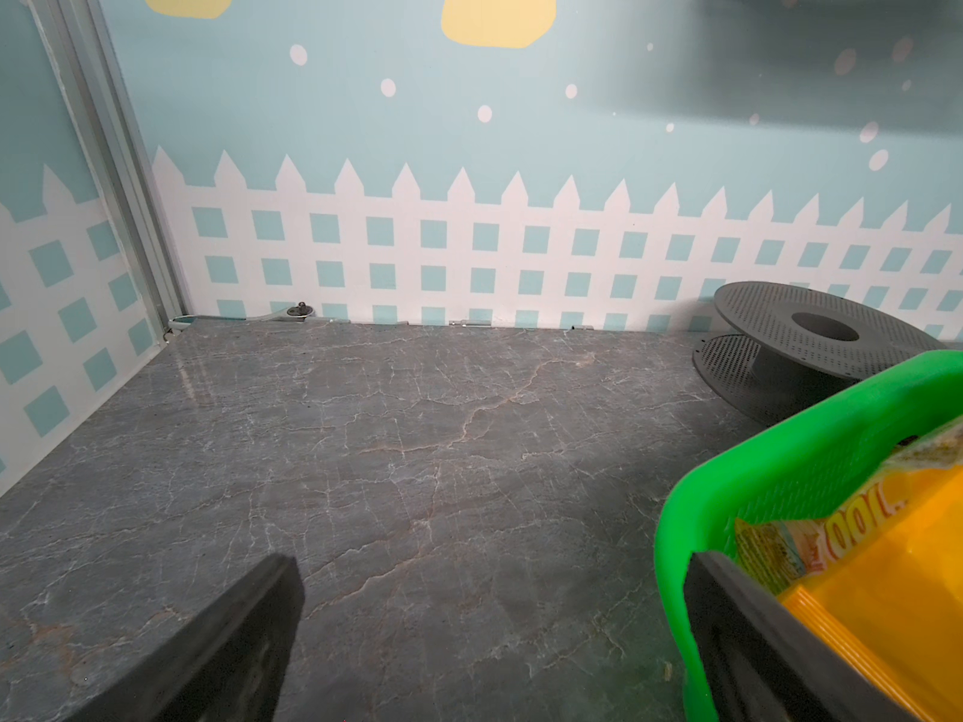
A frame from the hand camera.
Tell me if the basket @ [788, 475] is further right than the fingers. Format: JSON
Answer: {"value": true}
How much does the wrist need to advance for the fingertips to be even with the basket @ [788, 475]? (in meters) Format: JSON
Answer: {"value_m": 0.084}
